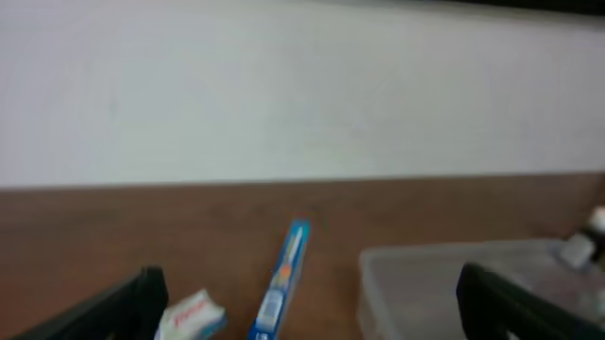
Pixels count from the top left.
which direction should the robot hand go, and how much, to face the container @ (443, 282) straight on
[A] right by 8.1 inches, up by 10.9 inches [B] left by 8.1 inches, down by 10.9 inches [C] left by 8.1 inches, up by 10.9 inches [D] right by 8.1 inches, down by 10.9 inches
D
I'm teleoperating. How do I nudge the gripper in its own frame to get to the white box @ (192, 314)?
[A] left by 5.3 inches, down by 9.6 inches, forward by 7.1 inches [B] left by 5.3 inches, up by 9.6 inches, forward by 7.1 inches [C] right by 5.3 inches, down by 9.6 inches, forward by 7.1 inches [D] right by 5.3 inches, up by 9.6 inches, forward by 7.1 inches
A
Please give the three-axis offset from the jaws to the blue box @ (282, 281).
[A] left by 0.9 inches, up by 7.0 inches, forward by 6.7 inches [B] right by 0.9 inches, up by 7.0 inches, forward by 6.7 inches [C] left by 0.9 inches, down by 7.0 inches, forward by 6.7 inches [D] right by 0.9 inches, down by 7.0 inches, forward by 6.7 inches
C
How far forward must the end effector still travel before its fingertips draw level with the container @ (443, 282)?
[A] 19.2 inches [B] 5.6 inches [C] 10.3 inches [D] 35.6 inches
C
